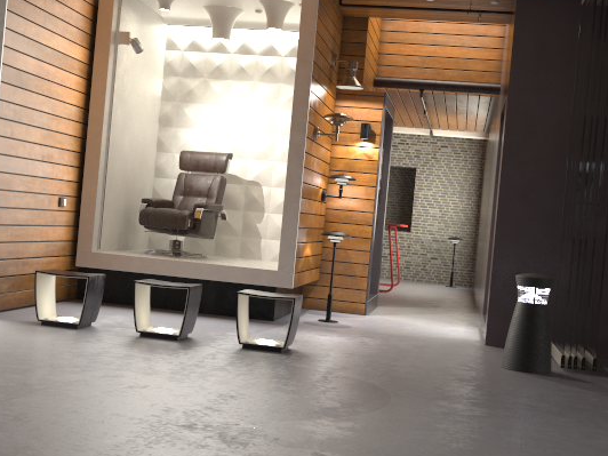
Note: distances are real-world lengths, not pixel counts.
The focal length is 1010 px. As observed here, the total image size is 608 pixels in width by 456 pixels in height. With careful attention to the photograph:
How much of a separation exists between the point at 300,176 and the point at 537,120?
208cm

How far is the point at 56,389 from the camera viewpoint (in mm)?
4936

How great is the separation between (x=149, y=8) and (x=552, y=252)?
461 centimetres

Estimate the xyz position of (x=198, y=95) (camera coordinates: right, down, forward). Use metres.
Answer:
(-1.12, -1.41, 10.70)

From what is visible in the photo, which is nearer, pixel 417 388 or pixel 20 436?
pixel 20 436

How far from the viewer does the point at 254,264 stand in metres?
9.54

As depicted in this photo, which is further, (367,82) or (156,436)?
(367,82)

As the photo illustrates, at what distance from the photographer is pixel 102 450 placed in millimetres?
3811

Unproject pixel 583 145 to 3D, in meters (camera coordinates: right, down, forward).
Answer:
(2.13, -0.63, 7.82)

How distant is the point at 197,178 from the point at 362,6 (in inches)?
93.7

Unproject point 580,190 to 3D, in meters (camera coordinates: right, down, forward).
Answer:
(2.09, -0.29, 7.77)

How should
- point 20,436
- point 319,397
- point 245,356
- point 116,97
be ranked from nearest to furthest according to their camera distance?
point 20,436
point 319,397
point 245,356
point 116,97

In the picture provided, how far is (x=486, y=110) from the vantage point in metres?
13.0

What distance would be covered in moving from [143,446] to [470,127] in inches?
471

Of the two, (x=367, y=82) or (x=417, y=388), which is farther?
(x=367, y=82)

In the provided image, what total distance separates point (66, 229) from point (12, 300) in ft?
3.81

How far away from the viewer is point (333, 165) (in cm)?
1054

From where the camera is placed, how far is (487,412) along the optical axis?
547 cm

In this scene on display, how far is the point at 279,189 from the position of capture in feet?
34.7

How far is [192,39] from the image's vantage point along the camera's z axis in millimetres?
10695

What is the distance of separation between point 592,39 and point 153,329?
3.83 m

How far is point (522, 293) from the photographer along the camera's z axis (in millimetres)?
7305

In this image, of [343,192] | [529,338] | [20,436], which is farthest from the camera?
[343,192]
